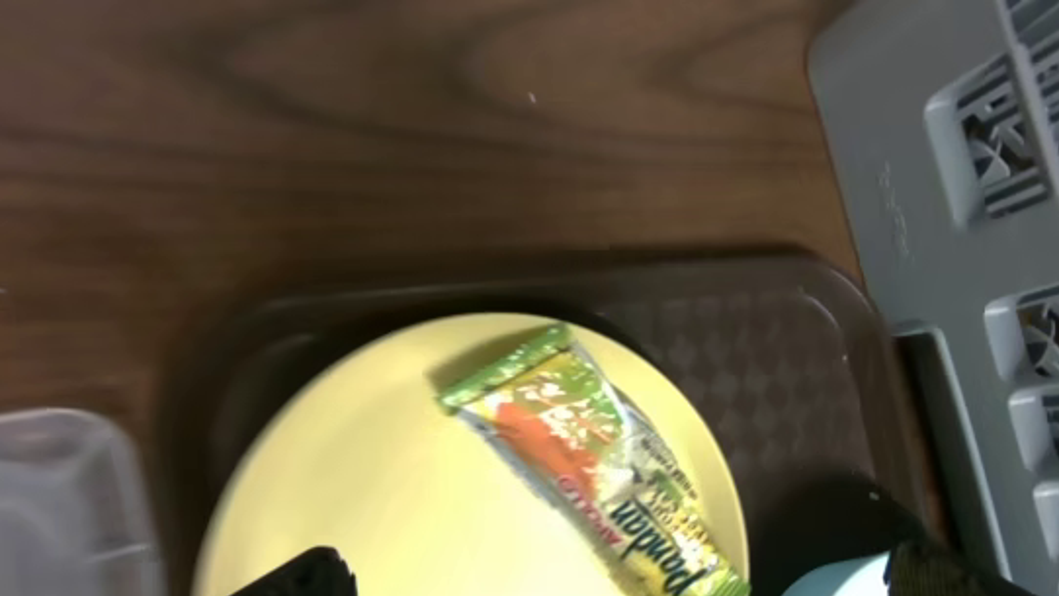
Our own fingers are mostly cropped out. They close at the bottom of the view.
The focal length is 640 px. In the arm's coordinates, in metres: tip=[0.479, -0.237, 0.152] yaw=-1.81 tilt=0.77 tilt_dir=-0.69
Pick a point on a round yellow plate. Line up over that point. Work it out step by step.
Round yellow plate: at (376, 518)
Going straight down, the gripper lands at: (448, 528)
Error right in the picture ≈ -0.024 m
Error up in the picture ≈ 0.003 m
Picture right, in the arm's axes = (cos(yaw), sin(yaw)) = (cos(-1.81), sin(-1.81)) = (-0.237, -0.972)
Picture up, in the arm's axes = (-sin(yaw), cos(yaw)) = (0.972, -0.237)
Move = error right × picture right + error up × picture up = -0.024 × (-0.237, -0.972) + 0.003 × (0.972, -0.237) = (0.009, 0.023) m
Target = tip + move = (0.479, -0.237) + (0.009, 0.023) = (0.488, -0.214) m
Length of the move = √(0.009² + 0.023²) = 0.025 m
Lined up before moving (within 0.02 m)? 0.025 ≥ 0.02, so no
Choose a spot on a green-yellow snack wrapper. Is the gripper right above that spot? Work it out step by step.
Green-yellow snack wrapper: at (593, 479)
Going straight down, the gripper lands at: (448, 528)
Error right in the picture ≈ 0.052 m
Error up in the picture ≈ 0.018 m
Picture right, in the arm's axes = (cos(yaw), sin(yaw)) = (cos(-1.81), sin(-1.81)) = (-0.237, -0.972)
Picture up, in the arm's axes = (-sin(yaw), cos(yaw)) = (0.972, -0.237)
Move = error right × picture right + error up × picture up = 0.052 × (-0.237, -0.972) + 0.018 × (0.972, -0.237) = (0.005, -0.055) m
Target = tip + move = (0.479, -0.237) + (0.005, -0.055) = (0.484, -0.292) m
Length of the move = √(0.005² + (-0.055)²) = 0.055 m
Lined up (within 0.02 m)? 0.055 ≥ 0.02, so no
